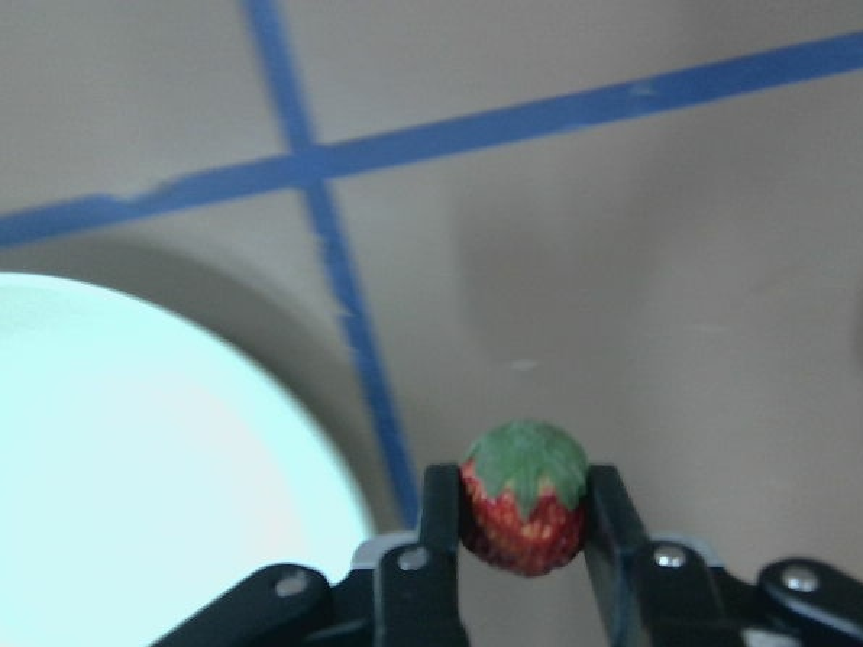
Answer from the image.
As shown by the wrist cam, the gripper reaches the strawberry in aim by moving up.
